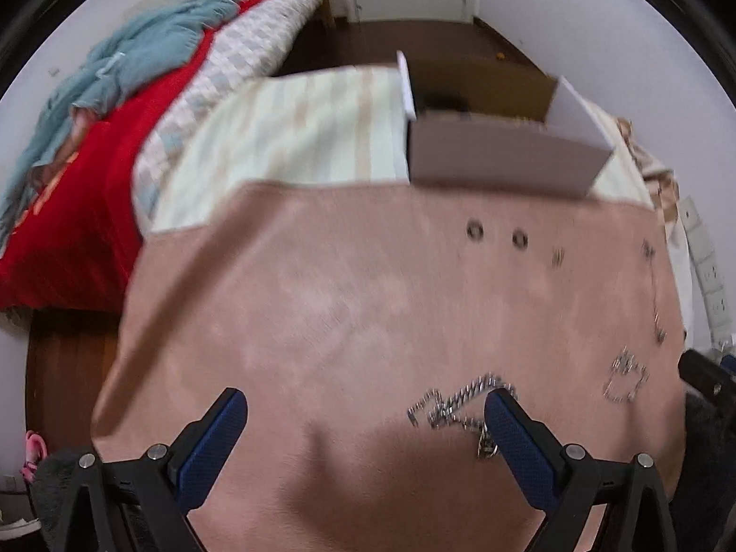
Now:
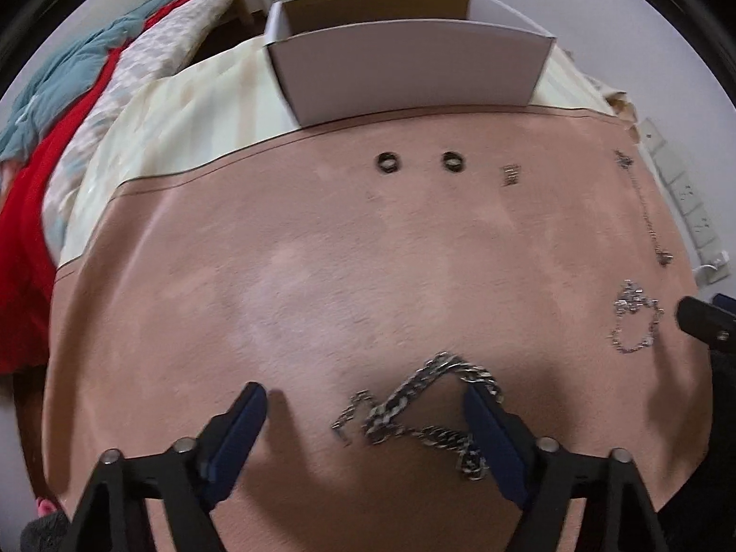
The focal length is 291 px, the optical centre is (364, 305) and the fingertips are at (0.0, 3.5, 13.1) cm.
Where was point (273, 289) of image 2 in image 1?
[377, 307]
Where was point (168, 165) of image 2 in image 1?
[292, 178]
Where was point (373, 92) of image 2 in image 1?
[473, 168]
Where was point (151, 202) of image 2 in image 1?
[273, 206]
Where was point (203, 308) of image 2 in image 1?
[312, 308]
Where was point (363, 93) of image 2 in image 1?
[465, 167]
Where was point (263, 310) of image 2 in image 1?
[367, 321]
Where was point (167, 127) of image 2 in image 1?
[287, 139]
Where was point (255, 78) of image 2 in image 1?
[370, 118]
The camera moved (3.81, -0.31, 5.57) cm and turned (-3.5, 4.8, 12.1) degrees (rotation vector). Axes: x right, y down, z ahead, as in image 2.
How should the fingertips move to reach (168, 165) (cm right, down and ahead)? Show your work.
Match in image 1: (292, 178)
Lens distortion: too large to triangulate
Depth by eye ≈ 16.1 cm
Right of the camera ≈ -14.5 cm
Down from the camera ≈ -10.4 cm
Offset = (right, down, depth) − fingertips = (-14.5, -10.4, 16.1) − (0.0, 3.5, 13.1) = (-14.5, -13.9, 3.0) cm
If I closed now, would that point be between the fingertips? no
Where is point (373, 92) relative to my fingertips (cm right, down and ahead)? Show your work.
Match in image 1: (473, 168)
Lens distortion: too large to triangulate
Depth by eye ≈ 14.8 cm
Right of the camera ≈ 0.6 cm
Down from the camera ≈ -13.4 cm
Offset = (right, down, depth) − fingertips = (0.6, -13.4, 14.8) − (0.0, 3.5, 13.1) = (0.6, -16.9, 1.7) cm
If I closed now, would that point be between the fingertips? no
